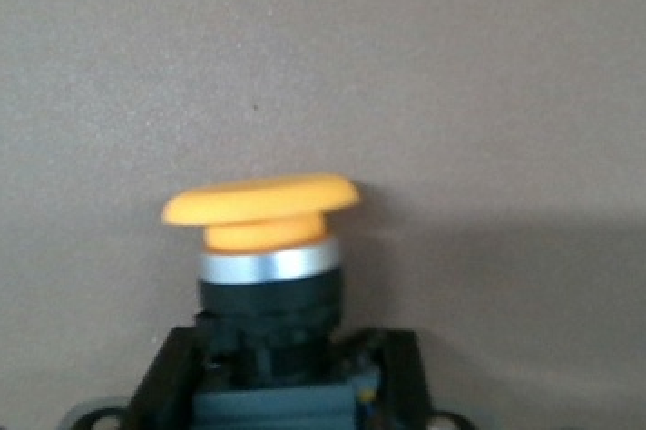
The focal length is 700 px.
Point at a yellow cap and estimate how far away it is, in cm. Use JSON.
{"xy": [267, 215], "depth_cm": 13.9}
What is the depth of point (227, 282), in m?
0.137
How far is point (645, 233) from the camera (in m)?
0.156
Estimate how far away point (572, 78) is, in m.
0.161
